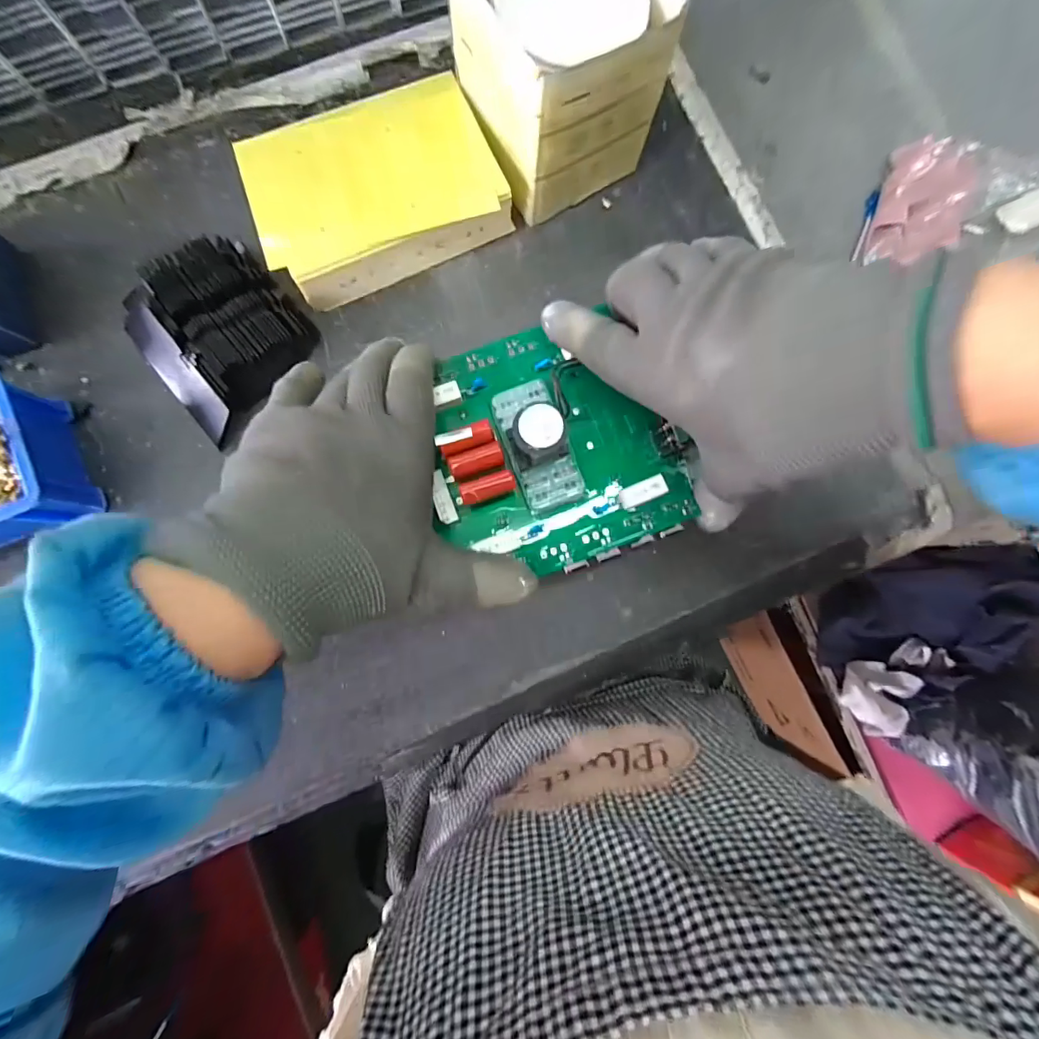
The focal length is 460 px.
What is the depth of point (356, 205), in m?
0.312
